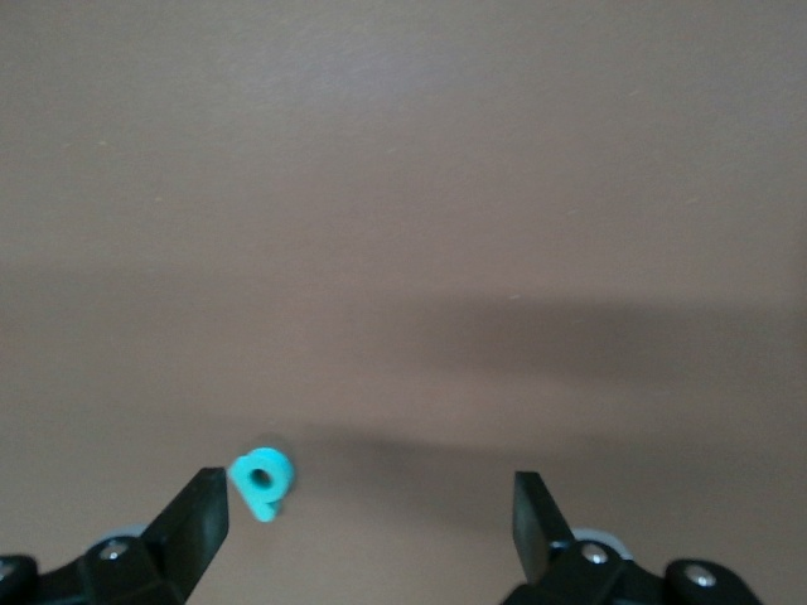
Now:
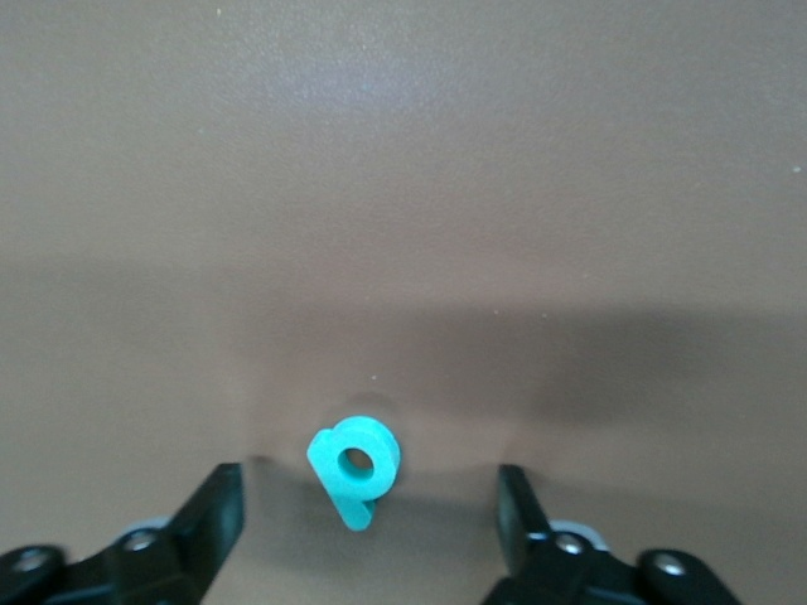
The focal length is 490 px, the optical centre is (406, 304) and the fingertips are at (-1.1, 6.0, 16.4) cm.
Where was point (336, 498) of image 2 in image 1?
[248, 500]
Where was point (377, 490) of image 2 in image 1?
[276, 496]
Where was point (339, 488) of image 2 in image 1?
[250, 494]
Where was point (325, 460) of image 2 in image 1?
[240, 477]
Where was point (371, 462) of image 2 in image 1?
[272, 478]
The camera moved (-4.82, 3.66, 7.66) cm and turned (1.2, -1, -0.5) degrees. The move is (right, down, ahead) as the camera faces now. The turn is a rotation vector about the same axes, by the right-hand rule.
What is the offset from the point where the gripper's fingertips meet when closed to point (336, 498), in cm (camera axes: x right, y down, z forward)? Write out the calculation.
Same point in image 1: (248, 500)
Lens distortion: small
Corrected for the turn = (248, 500) rotated by (-1.2, 1, 0.5) degrees = (254, 510)
Disparity in x = 254 − 336 = -82 px
Pixels from centre = 254 − 406 = -152 px
Depth = (focal length × move right − pixels from centre × move ahead) ÷ disparity = (490 × (-4.82) − (-152) × 7.66) ÷ (-82) = (-2361.8 − (-1164.32)) ÷ (-82) = -1197.48 ÷ (-82) = 14.6 cm
Right of the camera = (x − centre x) × depth ÷ focal length = (336 − 406) × 14.6 ÷ 490 = -2.1 cm
Down from the camera = (y − centre y) × depth ÷ focal length = (498 − 304) × 14.6 ÷ 490 = 5.8 cm
Offset = (right, down, depth) − fingertips = (-2.1, 5.8, 14.6) − (-1.1, 6.0, 16.4) = (-1.0, -0.2, -1.8) cm
Would the fingertips close on that exact spot? yes
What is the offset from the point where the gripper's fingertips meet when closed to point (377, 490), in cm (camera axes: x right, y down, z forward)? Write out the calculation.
Same point in image 1: (276, 496)
Lens distortion: small
Corrected for the turn = (276, 496) rotated by (-1.2, 1, 0.5) degrees = (282, 506)
Disparity in x = 282 − 377 = -95 px
Pixels from centre = 282 − 406 = -124 px
Depth = (focal length × move right − pixels from centre × move ahead) ÷ disparity = (490 × (-4.82) − (-124) × 7.66) ÷ (-95) = (-2361.8 − (-949.84)) ÷ (-95) = -1411.96 ÷ (-95) = 14.9 cm
Right of the camera = (x − centre x) × depth ÷ focal length = (377 − 406) × 14.9 ÷ 490 = -0.9 cm
Down from the camera = (y − centre y) × depth ÷ focal length = (490 − 304) × 14.9 ÷ 490 = 5.7 cm
Offset = (right, down, depth) − fingertips = (-0.9, 5.7, 14.9) − (-1.1, 6.0, 16.4) = (0.2, -0.3, -1.5) cm
Would the fingertips close on that exact spot? yes
